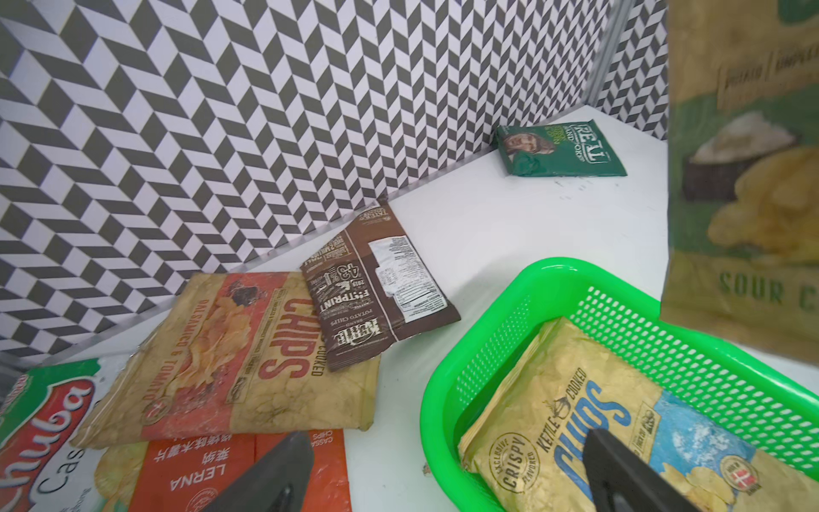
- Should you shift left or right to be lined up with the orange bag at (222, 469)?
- Left.
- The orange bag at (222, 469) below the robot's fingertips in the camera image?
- Yes.
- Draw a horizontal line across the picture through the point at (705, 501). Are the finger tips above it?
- Yes.
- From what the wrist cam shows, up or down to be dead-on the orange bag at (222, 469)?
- Down.
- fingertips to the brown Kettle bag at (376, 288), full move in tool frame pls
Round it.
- Left by 0.07 metres / down by 0.10 metres / forward by 0.27 metres.
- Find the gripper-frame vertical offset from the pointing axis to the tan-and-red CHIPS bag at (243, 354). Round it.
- Down by 0.14 metres.
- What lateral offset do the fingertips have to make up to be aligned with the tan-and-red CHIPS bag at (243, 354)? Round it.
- Left by 0.21 metres.
